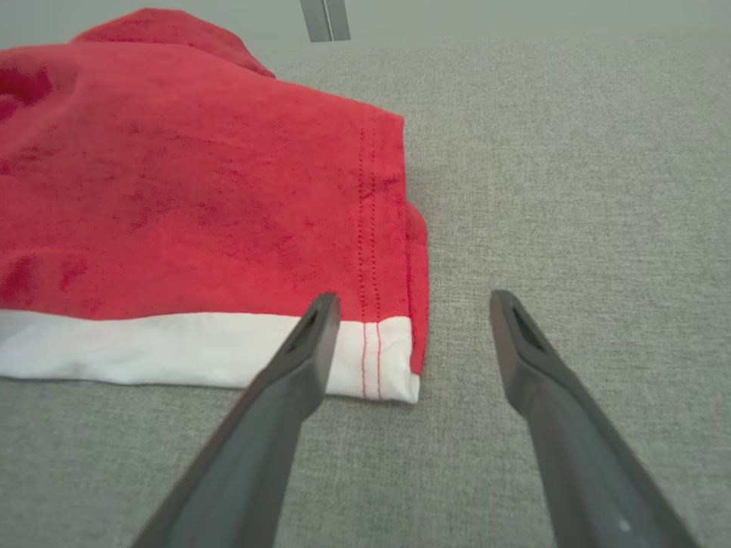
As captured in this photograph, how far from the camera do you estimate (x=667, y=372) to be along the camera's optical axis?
0.353 ft

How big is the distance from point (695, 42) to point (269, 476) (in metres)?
0.387

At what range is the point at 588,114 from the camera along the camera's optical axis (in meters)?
0.197

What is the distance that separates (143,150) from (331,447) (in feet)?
0.408

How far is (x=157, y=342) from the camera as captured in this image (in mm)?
146

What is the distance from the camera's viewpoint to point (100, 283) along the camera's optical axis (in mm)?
156

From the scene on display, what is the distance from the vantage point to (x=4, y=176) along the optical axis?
15.5cm

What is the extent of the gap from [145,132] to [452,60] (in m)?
0.221

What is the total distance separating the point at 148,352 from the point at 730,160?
26.4 cm

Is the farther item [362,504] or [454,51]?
[454,51]

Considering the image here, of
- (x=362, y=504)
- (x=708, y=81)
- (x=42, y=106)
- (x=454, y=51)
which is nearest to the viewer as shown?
(x=362, y=504)

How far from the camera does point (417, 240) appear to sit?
0.152 meters

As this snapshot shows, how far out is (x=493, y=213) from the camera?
0.159 meters

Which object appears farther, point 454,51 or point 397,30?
point 397,30

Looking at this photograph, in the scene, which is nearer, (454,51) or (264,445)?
(264,445)

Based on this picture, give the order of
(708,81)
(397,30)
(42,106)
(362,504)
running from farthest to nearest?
(397,30) → (708,81) → (42,106) → (362,504)

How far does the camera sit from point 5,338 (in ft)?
0.526

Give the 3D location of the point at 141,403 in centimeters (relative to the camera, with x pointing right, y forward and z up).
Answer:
(-7.8, 13.7, -4.5)

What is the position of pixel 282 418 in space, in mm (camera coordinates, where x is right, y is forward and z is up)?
(-16, 74, -28)

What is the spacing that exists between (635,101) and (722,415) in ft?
0.597

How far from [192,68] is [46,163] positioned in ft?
0.220

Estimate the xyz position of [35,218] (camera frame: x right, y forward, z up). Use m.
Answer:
(-0.130, 0.156, 0.022)

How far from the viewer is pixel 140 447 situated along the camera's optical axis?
128 millimetres
